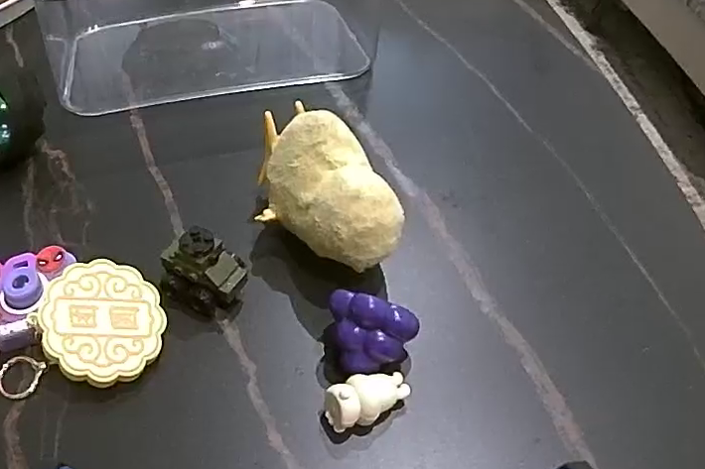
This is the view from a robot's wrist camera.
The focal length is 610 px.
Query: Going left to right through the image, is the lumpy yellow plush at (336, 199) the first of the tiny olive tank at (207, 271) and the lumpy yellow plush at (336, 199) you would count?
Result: no
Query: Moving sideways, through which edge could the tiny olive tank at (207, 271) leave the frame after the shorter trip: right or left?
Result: left
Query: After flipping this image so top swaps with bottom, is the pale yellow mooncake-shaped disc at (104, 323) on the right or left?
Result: left
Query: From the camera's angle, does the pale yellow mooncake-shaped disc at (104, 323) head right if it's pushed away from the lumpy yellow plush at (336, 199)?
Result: no
